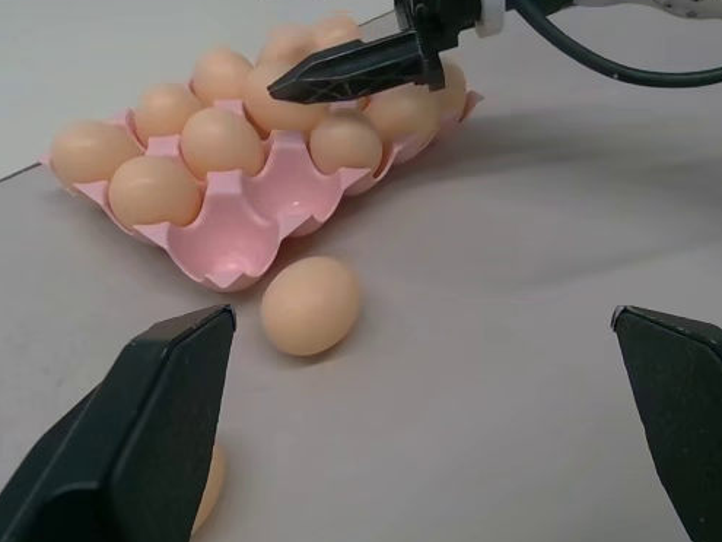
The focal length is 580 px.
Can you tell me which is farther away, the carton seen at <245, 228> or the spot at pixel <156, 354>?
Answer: The carton seen at <245, 228>.
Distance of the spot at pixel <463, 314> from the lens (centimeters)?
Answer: ~26.8 centimeters.
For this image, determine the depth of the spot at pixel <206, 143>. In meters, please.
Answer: ~0.281 meters.
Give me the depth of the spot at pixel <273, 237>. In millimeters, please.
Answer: ~267 millimeters.
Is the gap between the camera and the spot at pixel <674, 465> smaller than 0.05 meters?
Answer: No.
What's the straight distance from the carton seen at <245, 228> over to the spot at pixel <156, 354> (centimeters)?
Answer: ~20.6 centimeters.
